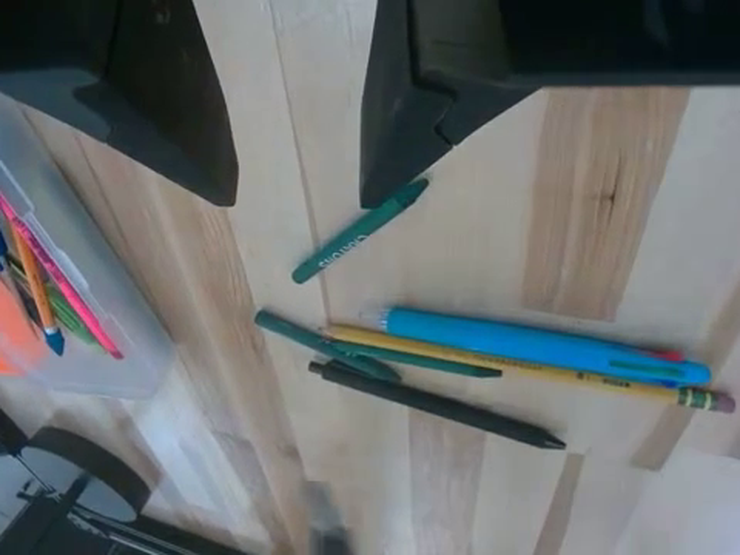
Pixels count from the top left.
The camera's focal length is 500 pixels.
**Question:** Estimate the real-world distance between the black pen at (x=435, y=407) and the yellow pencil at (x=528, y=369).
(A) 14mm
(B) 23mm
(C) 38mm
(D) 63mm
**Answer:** D

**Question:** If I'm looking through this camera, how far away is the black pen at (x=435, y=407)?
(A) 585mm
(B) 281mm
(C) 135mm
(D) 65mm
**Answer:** B

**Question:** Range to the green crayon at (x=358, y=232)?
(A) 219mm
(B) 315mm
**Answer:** A

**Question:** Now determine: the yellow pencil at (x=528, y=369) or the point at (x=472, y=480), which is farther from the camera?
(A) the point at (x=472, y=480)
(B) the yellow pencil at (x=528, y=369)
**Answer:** A

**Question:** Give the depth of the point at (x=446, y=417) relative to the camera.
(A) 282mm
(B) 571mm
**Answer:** A

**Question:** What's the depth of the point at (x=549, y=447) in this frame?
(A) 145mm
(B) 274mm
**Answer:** B

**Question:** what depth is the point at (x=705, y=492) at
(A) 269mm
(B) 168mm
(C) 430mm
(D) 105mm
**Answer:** A

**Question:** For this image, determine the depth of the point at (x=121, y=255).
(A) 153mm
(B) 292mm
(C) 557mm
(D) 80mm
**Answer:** B

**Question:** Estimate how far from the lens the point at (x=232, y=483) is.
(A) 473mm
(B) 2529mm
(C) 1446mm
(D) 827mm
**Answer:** A

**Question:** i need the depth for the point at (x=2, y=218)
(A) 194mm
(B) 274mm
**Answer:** B

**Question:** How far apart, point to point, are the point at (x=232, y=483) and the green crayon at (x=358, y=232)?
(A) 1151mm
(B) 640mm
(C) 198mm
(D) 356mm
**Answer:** D

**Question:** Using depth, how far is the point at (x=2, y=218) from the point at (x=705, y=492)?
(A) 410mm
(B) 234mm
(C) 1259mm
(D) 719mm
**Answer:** A

